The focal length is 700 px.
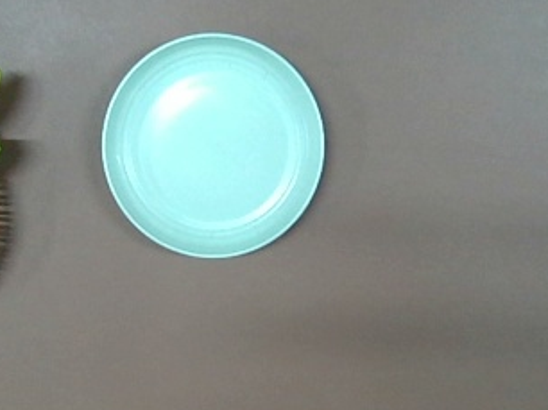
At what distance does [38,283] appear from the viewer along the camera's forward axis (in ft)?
2.146

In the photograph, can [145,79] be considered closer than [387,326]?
Yes

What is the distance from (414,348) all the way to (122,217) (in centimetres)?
31.4

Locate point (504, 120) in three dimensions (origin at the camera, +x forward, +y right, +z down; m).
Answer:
(0.668, 0.211, -0.076)

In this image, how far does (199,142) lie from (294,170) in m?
0.091

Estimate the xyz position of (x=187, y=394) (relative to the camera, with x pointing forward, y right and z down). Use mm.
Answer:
(681, -88, 191)

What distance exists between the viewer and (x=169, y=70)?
62.8 cm

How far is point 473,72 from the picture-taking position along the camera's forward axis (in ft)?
2.164

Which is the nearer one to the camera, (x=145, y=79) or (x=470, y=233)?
(x=145, y=79)

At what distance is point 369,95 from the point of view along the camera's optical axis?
0.655 meters

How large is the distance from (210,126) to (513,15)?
0.944 ft

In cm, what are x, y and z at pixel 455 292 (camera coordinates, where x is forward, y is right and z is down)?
(68.7, 17.7, 8.7)

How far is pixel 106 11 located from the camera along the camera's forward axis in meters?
0.626

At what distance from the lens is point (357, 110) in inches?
25.83

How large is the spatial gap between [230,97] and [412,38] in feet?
0.564

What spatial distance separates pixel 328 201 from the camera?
665 mm

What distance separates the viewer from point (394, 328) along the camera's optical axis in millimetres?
687

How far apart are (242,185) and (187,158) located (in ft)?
0.186

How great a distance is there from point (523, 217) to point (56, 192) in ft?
1.457

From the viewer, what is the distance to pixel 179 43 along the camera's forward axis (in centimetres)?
61.5

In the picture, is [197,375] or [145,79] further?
[197,375]
